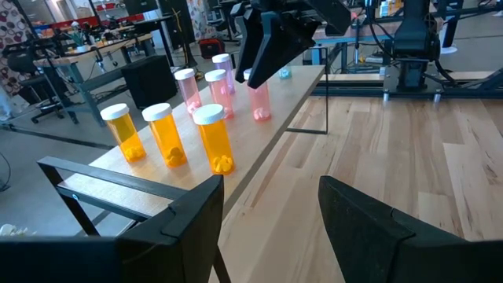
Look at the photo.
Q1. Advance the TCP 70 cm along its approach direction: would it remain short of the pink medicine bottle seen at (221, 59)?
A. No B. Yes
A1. A

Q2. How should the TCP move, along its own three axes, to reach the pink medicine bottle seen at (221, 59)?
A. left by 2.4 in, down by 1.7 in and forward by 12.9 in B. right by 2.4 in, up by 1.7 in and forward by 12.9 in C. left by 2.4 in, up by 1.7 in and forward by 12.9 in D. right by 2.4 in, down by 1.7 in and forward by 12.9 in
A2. C

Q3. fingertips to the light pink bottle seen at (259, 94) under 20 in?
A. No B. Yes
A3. B

